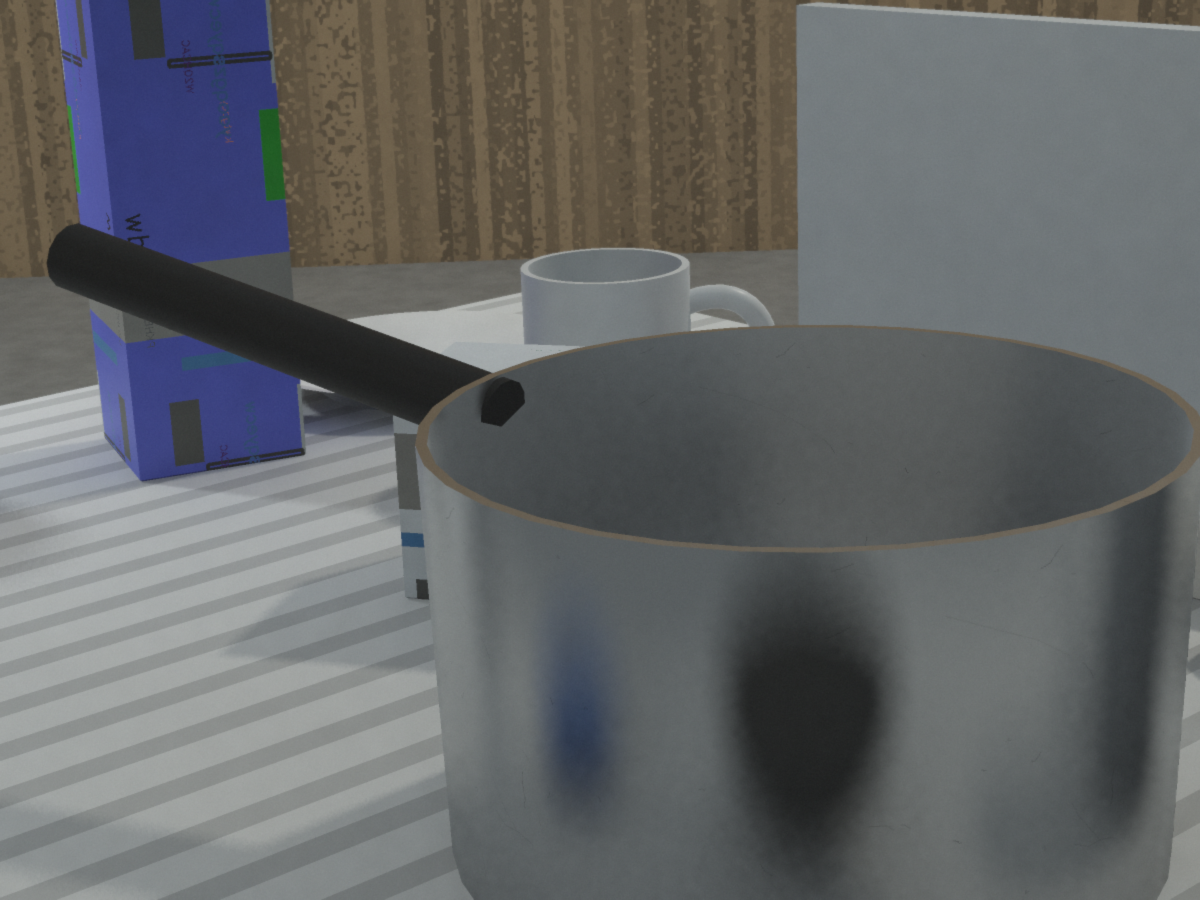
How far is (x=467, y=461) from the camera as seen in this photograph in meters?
0.571

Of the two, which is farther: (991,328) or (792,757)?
(991,328)

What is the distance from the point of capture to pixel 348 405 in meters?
0.981

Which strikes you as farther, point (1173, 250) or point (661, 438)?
point (1173, 250)

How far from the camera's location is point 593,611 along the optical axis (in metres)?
0.458

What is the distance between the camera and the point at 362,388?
0.598 meters

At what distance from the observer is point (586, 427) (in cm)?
61.3

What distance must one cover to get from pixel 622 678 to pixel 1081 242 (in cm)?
78.8

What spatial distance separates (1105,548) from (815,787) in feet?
0.273

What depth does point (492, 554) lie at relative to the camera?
18.75 inches

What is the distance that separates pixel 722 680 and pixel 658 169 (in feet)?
12.445

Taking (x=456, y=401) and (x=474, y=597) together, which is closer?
(x=474, y=597)

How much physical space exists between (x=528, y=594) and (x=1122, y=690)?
0.455 ft

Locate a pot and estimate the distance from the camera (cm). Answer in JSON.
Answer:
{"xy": [774, 658], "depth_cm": 44.5}

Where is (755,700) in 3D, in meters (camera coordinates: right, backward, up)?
(0.034, -0.449, -0.055)

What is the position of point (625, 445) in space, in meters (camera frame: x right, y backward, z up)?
(0.008, -0.622, 0.001)

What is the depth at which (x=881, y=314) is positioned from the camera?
131.2cm

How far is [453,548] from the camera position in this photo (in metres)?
0.493
